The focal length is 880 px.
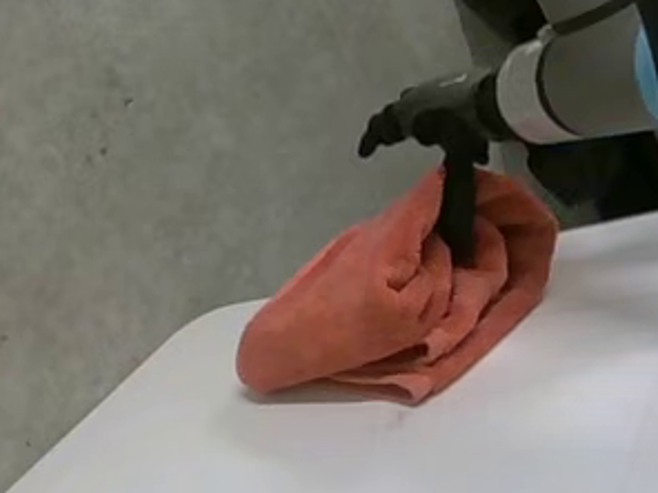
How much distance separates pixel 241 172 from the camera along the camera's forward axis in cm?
108.7

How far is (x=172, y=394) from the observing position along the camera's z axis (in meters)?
0.784

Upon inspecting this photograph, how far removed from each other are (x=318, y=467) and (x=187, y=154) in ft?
1.779

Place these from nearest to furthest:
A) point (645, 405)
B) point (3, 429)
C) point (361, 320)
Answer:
point (645, 405)
point (361, 320)
point (3, 429)

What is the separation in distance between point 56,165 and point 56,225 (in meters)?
0.063

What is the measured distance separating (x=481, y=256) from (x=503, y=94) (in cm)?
11.6

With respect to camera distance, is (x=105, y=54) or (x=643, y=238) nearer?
(x=643, y=238)

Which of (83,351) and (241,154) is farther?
(241,154)

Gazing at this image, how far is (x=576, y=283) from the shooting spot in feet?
2.064

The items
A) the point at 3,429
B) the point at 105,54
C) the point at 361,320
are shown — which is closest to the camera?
the point at 361,320

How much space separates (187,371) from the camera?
2.687ft

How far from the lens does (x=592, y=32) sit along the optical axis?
499 mm

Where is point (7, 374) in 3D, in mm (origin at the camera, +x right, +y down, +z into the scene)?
(-291, 116, 784)

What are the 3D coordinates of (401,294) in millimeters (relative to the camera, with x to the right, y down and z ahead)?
(44, 29, 558)

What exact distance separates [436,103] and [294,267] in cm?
55.5

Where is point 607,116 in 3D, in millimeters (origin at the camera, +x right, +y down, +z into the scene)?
(159, -75, 508)

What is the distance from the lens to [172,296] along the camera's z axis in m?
0.959

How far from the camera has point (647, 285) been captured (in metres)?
0.582

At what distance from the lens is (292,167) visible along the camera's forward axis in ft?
3.845

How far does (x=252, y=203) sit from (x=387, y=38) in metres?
0.490

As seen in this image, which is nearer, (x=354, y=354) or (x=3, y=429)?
(x=354, y=354)

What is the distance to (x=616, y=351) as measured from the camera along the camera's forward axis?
0.529 metres

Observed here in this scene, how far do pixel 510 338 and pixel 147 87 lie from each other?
0.564 m
